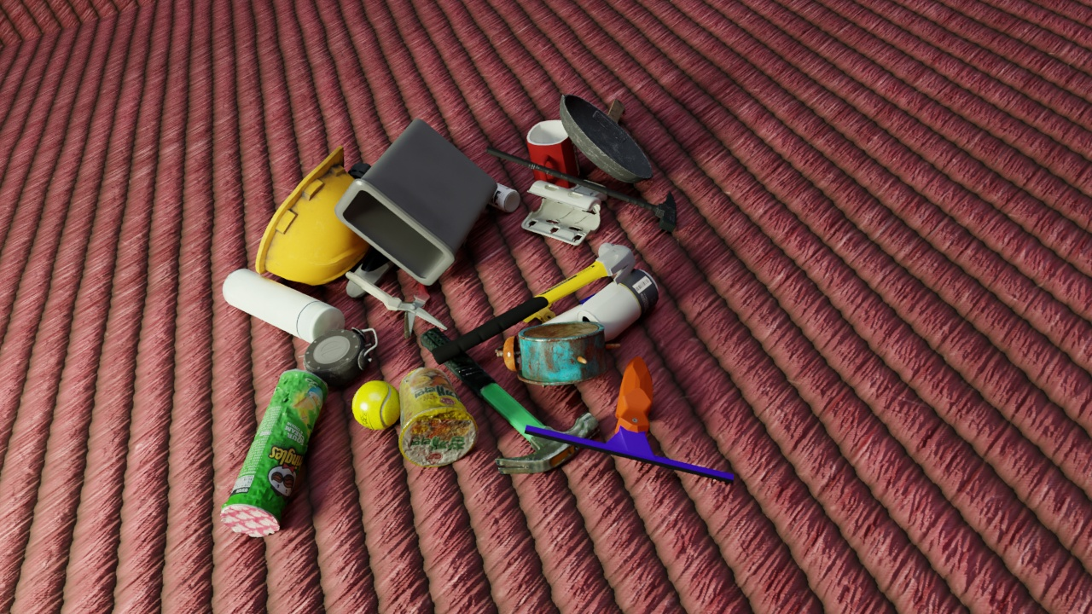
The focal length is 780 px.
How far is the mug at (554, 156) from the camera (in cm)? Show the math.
Edges: (557, 119), (557, 185)
Physical size across the line of sight ≈ 11.6 cm
Apparent size = 185 - 119 = 66 px
Depth = focal length × physical size / apparent size = 780 × 11.6 / 66 = 137.1 cm
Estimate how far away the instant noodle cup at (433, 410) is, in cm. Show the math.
Edges: (437, 369), (437, 467)
Physical size across the line of sight ≈ 12.7 cm
Apparent size = 467 - 369 = 98 px
Depth = focal length × physical size / apparent size = 780 × 12.7 / 98 = 101.1 cm
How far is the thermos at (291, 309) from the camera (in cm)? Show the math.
Edges: (227, 275), (341, 329)
Physical size across the line of sight ≈ 20.0 cm
Apparent size = √((341 - 227)² + (329 - 275)²) = 126 px
Depth = focal length × physical size / apparent size = 780 × 20.0 / 126 = 123.8 cm
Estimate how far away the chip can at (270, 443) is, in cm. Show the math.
Edges: (314, 374), (242, 534)
Physical size across the line of sight ≈ 23.0 cm
Apparent size = √((314 - 242)² + (534 - 374)²) = 175 px
Depth = focal length × physical size / apparent size = 780 × 23.0 / 175 = 102.5 cm
